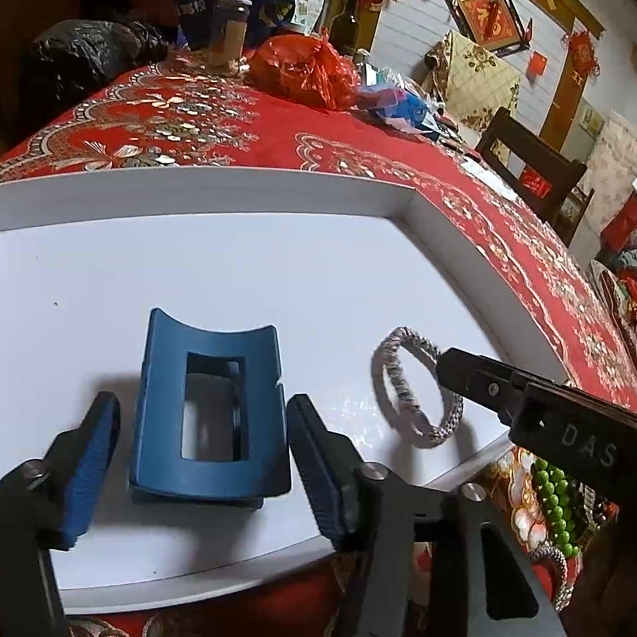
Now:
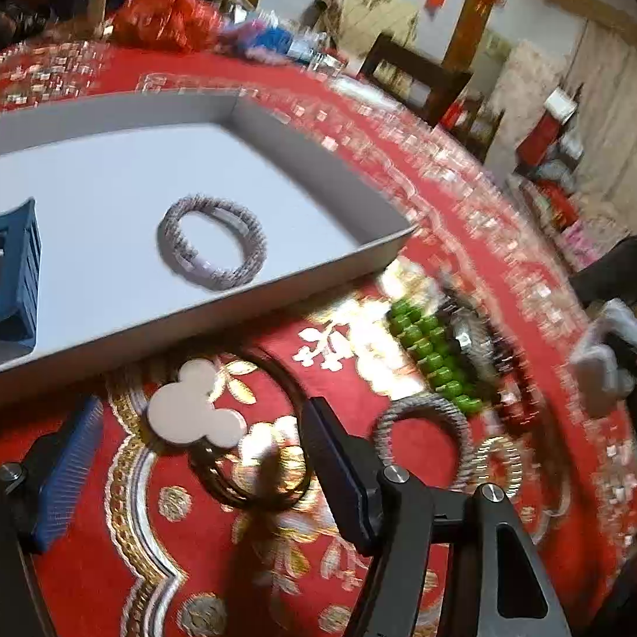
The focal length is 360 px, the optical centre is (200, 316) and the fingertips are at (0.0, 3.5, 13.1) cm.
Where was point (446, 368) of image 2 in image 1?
[563, 519]
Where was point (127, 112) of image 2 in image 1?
[305, 190]
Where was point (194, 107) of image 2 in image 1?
[371, 197]
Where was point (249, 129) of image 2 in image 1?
[424, 231]
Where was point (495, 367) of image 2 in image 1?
[594, 517]
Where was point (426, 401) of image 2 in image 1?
[548, 551]
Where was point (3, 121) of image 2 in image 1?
[170, 173]
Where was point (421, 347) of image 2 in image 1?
[551, 500]
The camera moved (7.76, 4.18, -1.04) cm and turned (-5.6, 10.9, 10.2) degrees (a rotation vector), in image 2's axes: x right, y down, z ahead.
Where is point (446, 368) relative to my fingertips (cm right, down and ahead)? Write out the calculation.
In image 1: (563, 519)
Lens distortion: too large to triangulate
Depth by eye ≈ 15.8 cm
Right of the camera ≈ 13.1 cm
Down from the camera ≈ 2.8 cm
From the fingertips = (right, down, depth) - fingertips = (13.1, 2.8, 15.8) - (0.0, 3.5, 13.1) = (13.1, -0.7, 2.7) cm
Would the fingertips close on that exact spot? no
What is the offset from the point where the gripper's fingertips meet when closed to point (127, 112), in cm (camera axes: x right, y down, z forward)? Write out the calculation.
In image 1: (305, 190)
Lens distortion: too large to triangulate
Depth by eye ≈ 25.7 cm
Right of the camera ≈ -6.0 cm
Down from the camera ≈ -16.8 cm
From the fingertips = (right, down, depth) - fingertips = (-6.0, -16.8, 25.7) - (0.0, 3.5, 13.1) = (-6.0, -20.3, 12.6) cm
Would the fingertips close on that exact spot? no
